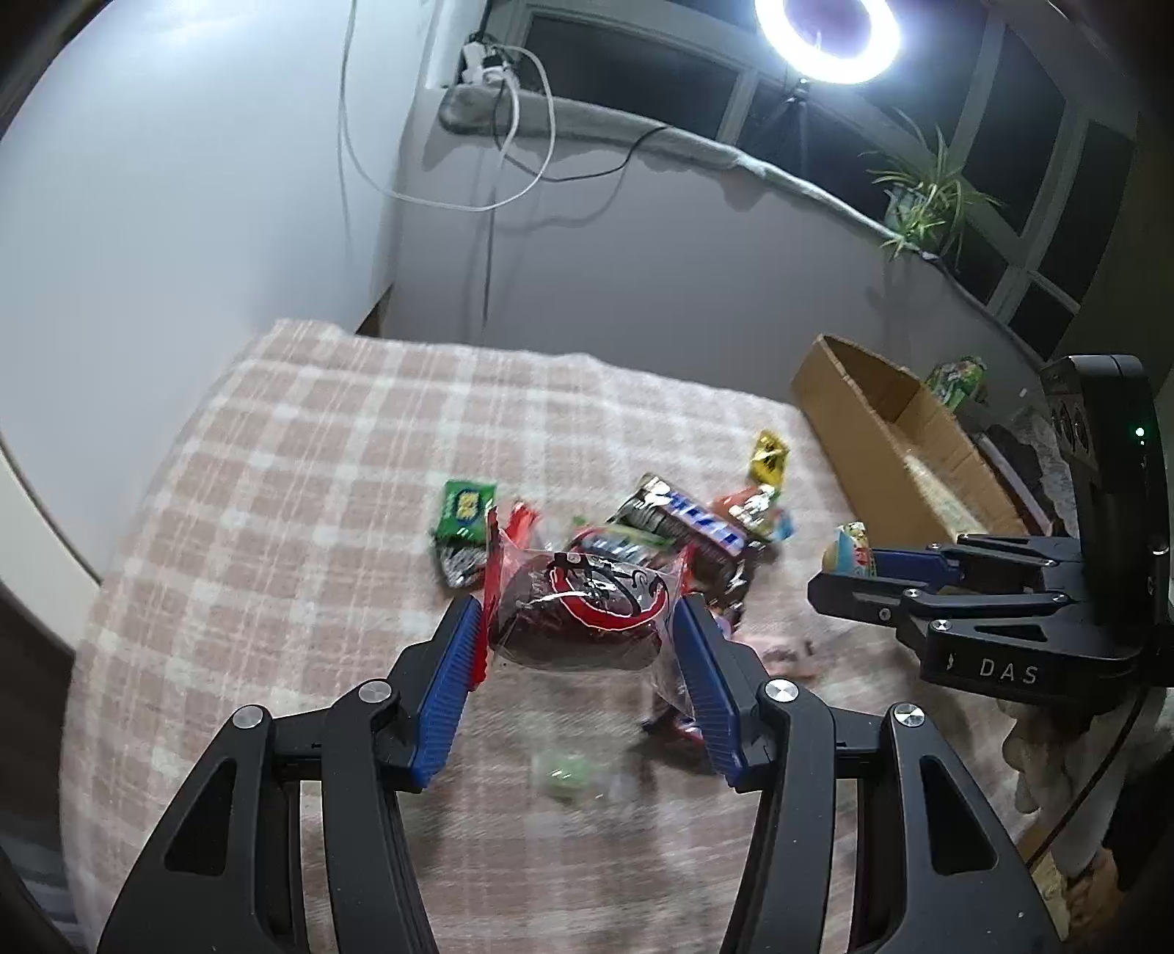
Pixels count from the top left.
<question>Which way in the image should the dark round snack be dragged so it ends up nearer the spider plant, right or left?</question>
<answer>Right.</answer>
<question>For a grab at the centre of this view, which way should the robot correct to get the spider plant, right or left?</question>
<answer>Right.</answer>
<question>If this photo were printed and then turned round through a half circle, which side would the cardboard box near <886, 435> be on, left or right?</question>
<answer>Left.</answer>
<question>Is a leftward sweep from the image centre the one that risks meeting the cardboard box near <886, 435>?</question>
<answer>No.</answer>
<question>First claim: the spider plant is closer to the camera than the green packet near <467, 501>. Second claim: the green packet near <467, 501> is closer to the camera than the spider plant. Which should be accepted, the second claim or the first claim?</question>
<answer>The second claim.</answer>
